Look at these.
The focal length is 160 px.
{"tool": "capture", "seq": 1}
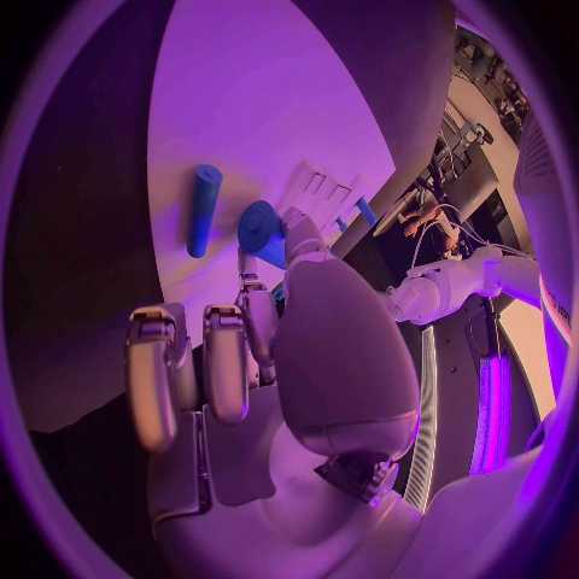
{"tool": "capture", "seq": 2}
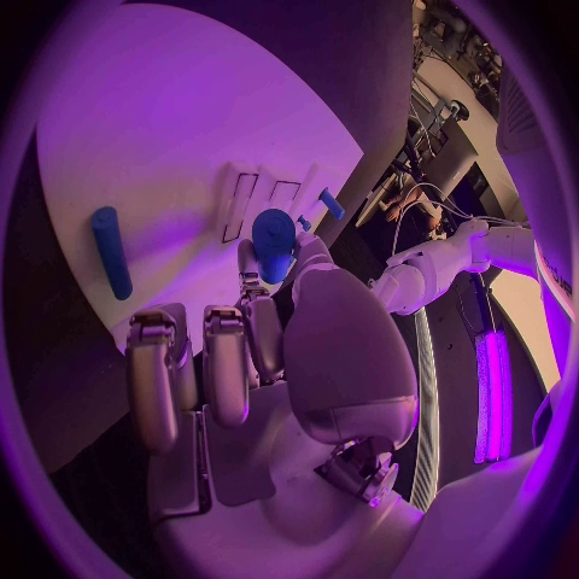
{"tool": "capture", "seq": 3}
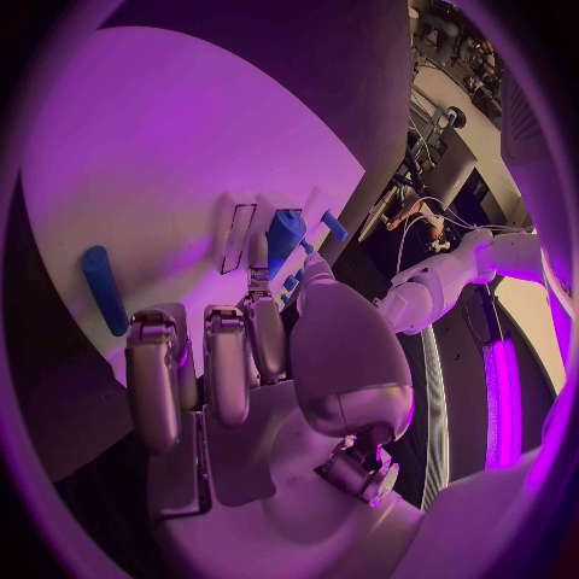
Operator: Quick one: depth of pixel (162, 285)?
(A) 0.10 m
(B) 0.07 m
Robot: A
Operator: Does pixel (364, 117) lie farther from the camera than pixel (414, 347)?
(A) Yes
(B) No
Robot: B
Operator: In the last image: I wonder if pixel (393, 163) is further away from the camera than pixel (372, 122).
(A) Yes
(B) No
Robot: A
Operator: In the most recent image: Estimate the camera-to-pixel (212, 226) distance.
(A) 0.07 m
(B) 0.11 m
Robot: B
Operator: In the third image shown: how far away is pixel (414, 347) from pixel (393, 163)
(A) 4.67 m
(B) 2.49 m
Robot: B
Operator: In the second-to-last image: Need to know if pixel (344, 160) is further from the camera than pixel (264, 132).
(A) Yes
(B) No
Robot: A
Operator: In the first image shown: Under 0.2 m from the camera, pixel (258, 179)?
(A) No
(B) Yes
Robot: B
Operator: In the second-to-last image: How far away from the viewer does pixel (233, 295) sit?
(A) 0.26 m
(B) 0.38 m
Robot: A
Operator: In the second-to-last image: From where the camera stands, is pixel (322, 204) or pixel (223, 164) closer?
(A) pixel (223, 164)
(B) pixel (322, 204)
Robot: A
